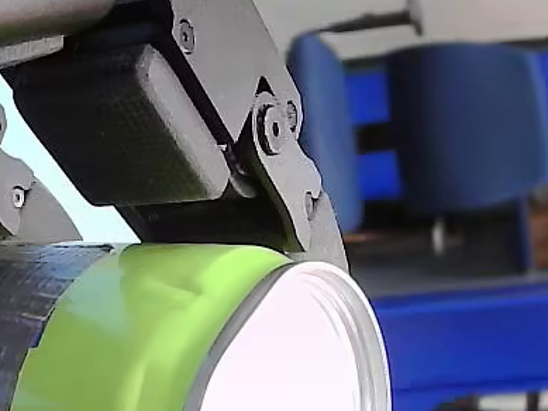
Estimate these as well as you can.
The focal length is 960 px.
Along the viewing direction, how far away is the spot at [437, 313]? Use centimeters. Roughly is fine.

About 289 centimeters

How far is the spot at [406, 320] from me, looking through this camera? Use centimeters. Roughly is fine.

About 320 centimeters

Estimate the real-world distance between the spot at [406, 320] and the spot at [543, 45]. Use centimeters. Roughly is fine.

About 111 centimeters

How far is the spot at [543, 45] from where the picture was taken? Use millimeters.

About 2557 millimeters

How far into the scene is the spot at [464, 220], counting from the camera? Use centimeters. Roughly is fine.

About 328 centimeters

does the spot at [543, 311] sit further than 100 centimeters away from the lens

Yes

